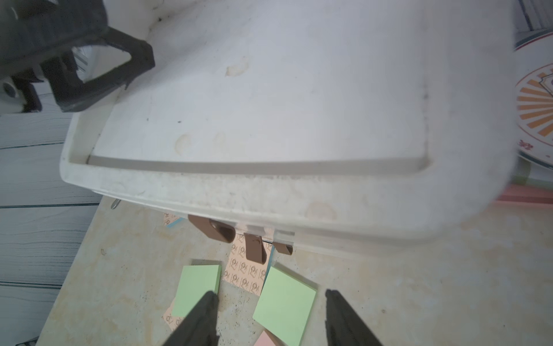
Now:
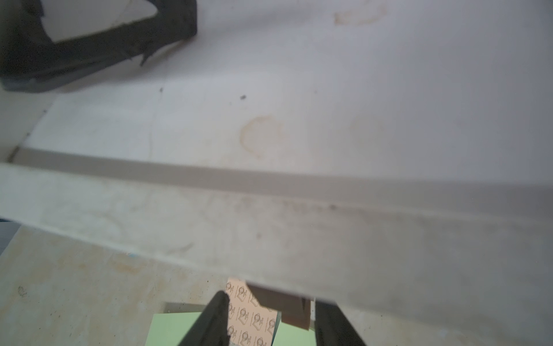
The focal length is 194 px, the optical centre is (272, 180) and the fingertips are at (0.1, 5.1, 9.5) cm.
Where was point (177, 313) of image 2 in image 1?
[199, 265]
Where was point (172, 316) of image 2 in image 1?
[195, 267]
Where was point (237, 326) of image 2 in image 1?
[239, 274]
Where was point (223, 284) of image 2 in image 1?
[230, 246]
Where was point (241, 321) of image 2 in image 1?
[242, 271]
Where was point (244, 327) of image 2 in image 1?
[244, 275]
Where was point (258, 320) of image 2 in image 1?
[253, 270]
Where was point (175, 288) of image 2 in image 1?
[198, 249]
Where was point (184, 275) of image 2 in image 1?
[204, 240]
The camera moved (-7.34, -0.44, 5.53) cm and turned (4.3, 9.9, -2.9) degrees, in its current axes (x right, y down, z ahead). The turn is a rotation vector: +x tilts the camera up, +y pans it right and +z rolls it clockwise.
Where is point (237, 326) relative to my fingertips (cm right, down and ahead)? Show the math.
In image 1: (239, 274)
Lens distortion: small
With the camera's turn undone = (239, 274) rotated by (-4.3, -9.9, 2.9) degrees = (195, 295)
Parallax in x = 195 − 237 = -42 px
Pixels from centre = 195 − 272 = -77 px
Depth = (focal length × move right − pixels from centre × move ahead) ÷ parallax = (194 × (-7.34) − (-77) × 5.53) ÷ (-42) = (-1423.96 − (-425.81)) ÷ (-42) = -998.15 ÷ (-42) = 23.8 cm
Right of the camera ≈ -4.3 cm
Down from the camera ≈ 16.7 cm
From the fingertips = (right, down, depth) − fingertips = (-4.3, 16.7, 23.8) − (0.1, 5.1, 9.5) = (-4.4, 11.6, 14.3) cm
Would the fingertips close on that exact spot? no
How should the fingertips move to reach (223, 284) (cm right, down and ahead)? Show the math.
In image 1: (230, 246)
Lens distortion: small
With the camera's turn undone = (230, 246) rotated by (-4.3, -9.9, 2.9) degrees = (187, 264)
Parallax in x = 187 − 223 = -36 px
Pixels from centre = 187 − 272 = -85 px
Depth = (focal length × move right − pixels from centre × move ahead) ÷ parallax = (194 × (-7.34) − (-85) × 5.53) ÷ (-36) = (-1423.96 − (-470.05)) ÷ (-36) = -953.91 ÷ (-36) = 26.5 cm
Right of the camera ≈ -6.8 cm
Down from the camera ≈ 13.2 cm
From the fingertips = (right, down, depth) − fingertips = (-6.8, 13.2, 26.5) − (0.1, 5.1, 9.5) = (-6.9, 8.1, 17.0) cm
Would the fingertips close on that exact spot? no
